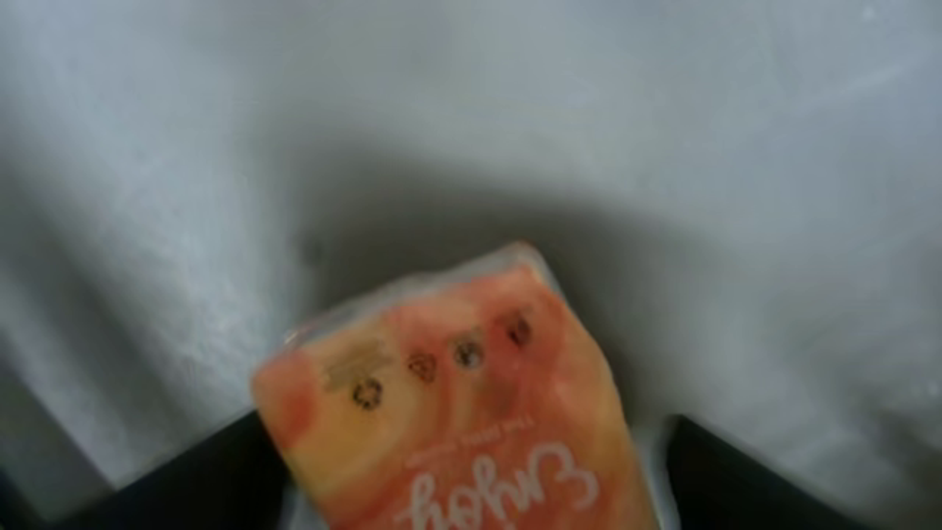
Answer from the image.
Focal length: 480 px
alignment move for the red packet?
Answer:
Left 4 mm, up 22 mm
